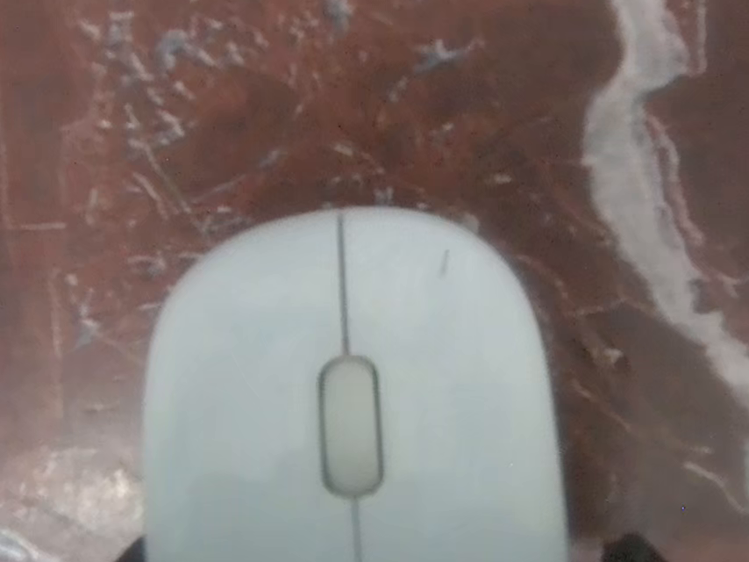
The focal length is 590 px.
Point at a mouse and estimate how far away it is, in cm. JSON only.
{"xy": [356, 533], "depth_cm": 7.5}
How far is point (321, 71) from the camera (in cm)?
9.1
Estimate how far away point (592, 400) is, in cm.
10.1
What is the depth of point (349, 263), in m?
0.078
